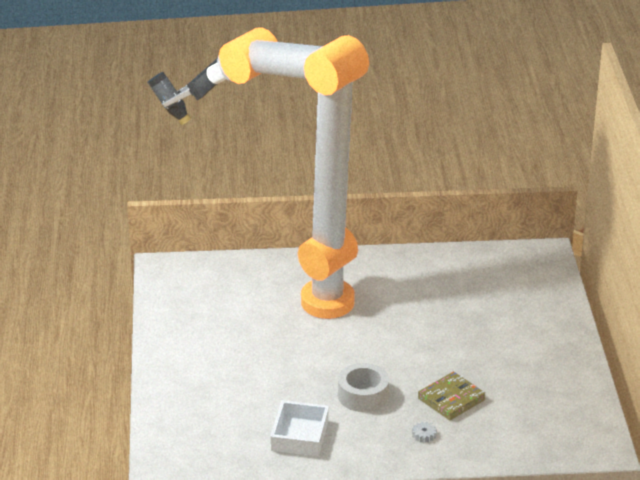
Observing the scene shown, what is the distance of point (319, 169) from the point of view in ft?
13.559

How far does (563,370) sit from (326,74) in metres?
0.858

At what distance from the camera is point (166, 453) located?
393.9 centimetres

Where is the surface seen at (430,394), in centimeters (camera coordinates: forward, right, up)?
(406.7, 24.0, -33.5)

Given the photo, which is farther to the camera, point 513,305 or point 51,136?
point 51,136

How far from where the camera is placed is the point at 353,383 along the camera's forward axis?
411.9cm

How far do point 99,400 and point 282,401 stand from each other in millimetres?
1211

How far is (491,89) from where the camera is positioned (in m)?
6.514

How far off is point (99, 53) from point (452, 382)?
2.997 metres

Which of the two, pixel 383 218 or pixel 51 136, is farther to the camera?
pixel 51 136

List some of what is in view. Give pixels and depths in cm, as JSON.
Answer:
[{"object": "tray", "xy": [299, 428], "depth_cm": 400.2}]

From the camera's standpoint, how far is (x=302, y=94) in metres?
6.482

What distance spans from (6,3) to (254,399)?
3.146 metres

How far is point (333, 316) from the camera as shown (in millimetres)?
4322

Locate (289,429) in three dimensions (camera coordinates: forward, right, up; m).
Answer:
(4.000, -0.065, -0.404)

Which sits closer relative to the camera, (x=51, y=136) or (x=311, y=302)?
(x=311, y=302)

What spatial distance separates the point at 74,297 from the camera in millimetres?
5499

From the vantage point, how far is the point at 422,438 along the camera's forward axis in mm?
3967
